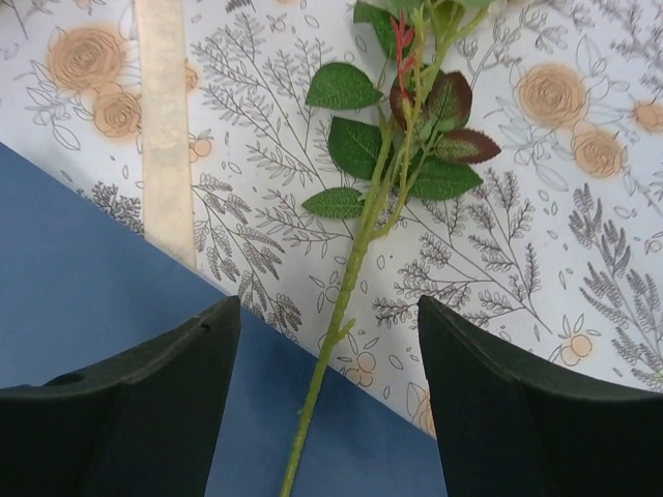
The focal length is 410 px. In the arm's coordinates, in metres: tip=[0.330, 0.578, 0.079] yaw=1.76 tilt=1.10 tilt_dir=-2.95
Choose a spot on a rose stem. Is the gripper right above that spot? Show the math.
Rose stem: pixel (350, 270)
Where the gripper would land: (329, 315)
Error right in the picture ≈ 0.010 m
Error up in the picture ≈ 0.020 m
Picture right, in the arm's axes = (cos(yaw), sin(yaw)) = (cos(1.76), sin(1.76)) = (-0.188, 0.982)
Picture up, in the arm's axes = (-sin(yaw), cos(yaw)) = (-0.982, -0.188)
Move = error right · picture right + error up · picture up = 0.010 · (-0.188, 0.982) + 0.020 · (-0.982, -0.188) = (-0.022, 0.006) m
New position = tip + move = (0.330, 0.578) + (-0.022, 0.006) = (0.308, 0.584) m
Length of the move = √((-0.022)² + 0.006²) = 0.023 m
Lined up (within 0.02 m)? 0.023 ≥ 0.02, so no
